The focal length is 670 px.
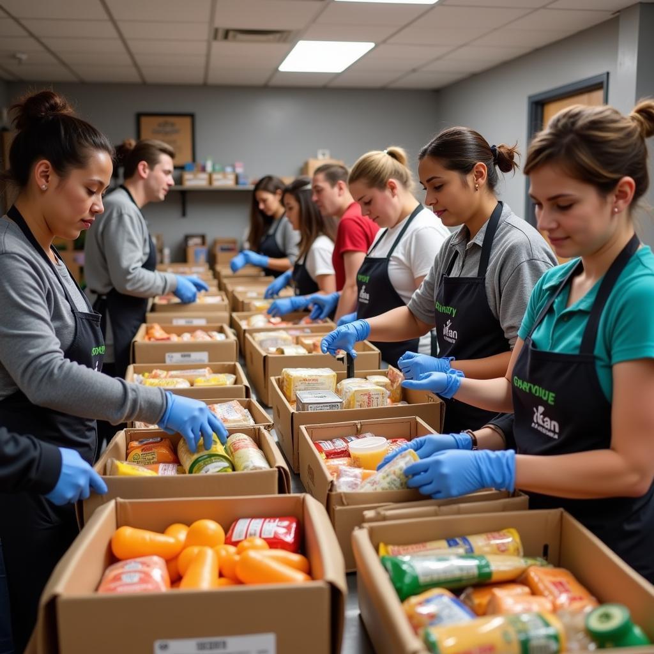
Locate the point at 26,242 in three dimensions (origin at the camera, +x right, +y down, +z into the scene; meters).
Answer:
(-0.66, -0.19, 1.48)

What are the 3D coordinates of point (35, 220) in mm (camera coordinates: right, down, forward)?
(-664, -242, 1537)

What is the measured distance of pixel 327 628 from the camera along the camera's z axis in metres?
0.95

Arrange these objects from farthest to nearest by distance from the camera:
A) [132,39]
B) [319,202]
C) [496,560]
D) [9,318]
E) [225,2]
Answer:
[132,39], [225,2], [319,202], [9,318], [496,560]

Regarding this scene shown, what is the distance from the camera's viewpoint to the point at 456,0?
4660mm

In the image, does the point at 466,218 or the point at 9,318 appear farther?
the point at 466,218

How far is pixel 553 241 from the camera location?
49.7 inches

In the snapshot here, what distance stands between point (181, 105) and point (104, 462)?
24.6 ft

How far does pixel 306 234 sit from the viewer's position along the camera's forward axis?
161 inches

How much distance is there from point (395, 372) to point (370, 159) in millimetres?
1019

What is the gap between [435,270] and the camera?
7.21ft

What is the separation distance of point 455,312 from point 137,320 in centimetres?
203

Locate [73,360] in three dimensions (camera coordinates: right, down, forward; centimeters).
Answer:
(-59, 8, 156)

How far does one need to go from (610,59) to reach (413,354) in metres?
4.34

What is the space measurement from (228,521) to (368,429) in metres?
0.58

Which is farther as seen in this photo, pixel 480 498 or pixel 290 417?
pixel 290 417

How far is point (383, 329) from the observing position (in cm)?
246

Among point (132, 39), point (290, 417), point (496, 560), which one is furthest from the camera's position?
point (132, 39)

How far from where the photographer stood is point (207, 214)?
336 inches

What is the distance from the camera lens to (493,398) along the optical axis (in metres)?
1.69

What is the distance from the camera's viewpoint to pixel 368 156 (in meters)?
2.79

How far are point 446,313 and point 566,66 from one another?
15.5ft
